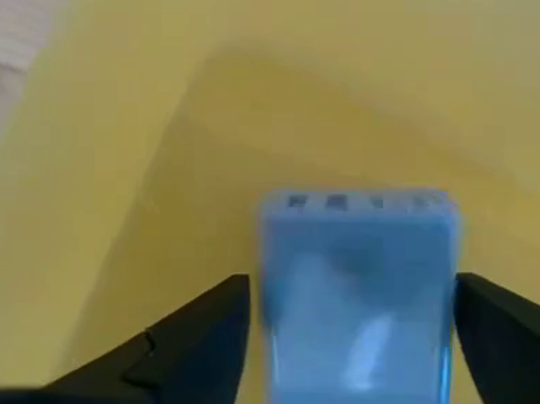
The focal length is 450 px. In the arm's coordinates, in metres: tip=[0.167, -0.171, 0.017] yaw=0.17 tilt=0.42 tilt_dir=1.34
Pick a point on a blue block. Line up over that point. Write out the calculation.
Blue block: at (356, 307)
Where the gripper would land: (360, 295)
Offset right in the image: about -0.005 m
Offset up in the image: about 0.000 m
Image right, in the arm's axes = (cos(yaw), sin(yaw)) = (cos(0.17), sin(0.17)) = (0.986, 0.169)
Image up, in the arm's axes = (-sin(yaw), cos(yaw)) = (-0.169, 0.986)
Move = offset right * image right + offset up * image up = -0.005 * (0.986, 0.169) + 0.000 * (-0.169, 0.986) = (-0.005, -0.001) m
New position = tip + move = (0.167, -0.171) + (-0.005, -0.001) = (0.162, -0.172) m
Distance to move = sqrt((-0.005)^2 + (-0.001)^2) = 0.005 m
Already lined up (within 0.02 m)? 0.005 < 0.02, so yes
